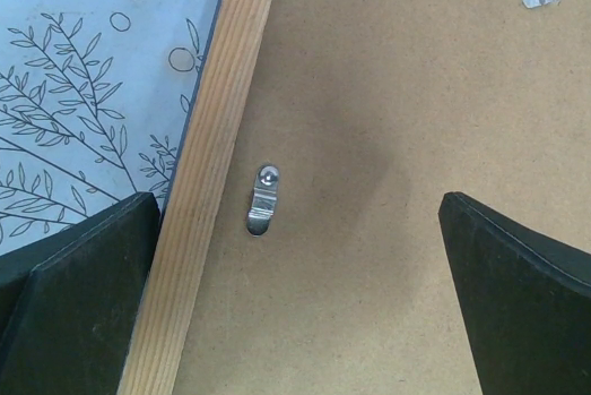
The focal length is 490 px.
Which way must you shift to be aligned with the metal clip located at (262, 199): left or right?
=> Left.
